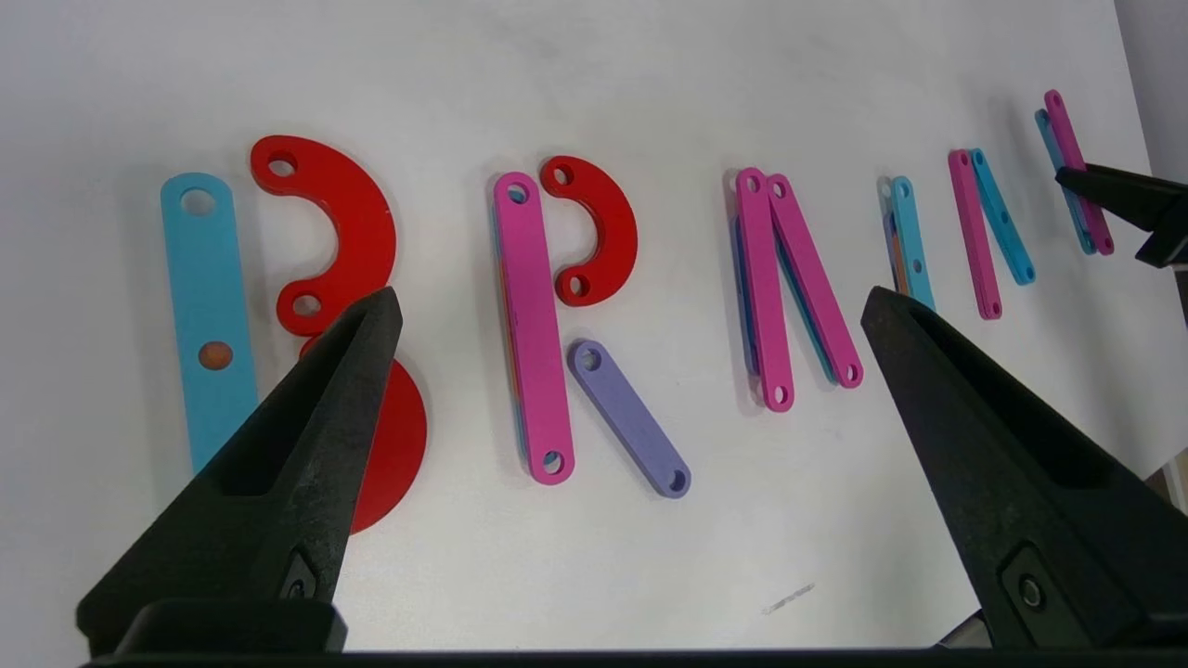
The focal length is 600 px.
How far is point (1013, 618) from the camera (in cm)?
8.1
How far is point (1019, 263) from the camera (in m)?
0.459
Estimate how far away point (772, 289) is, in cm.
32.2
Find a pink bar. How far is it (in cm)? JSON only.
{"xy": [538, 367], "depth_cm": 24.8}
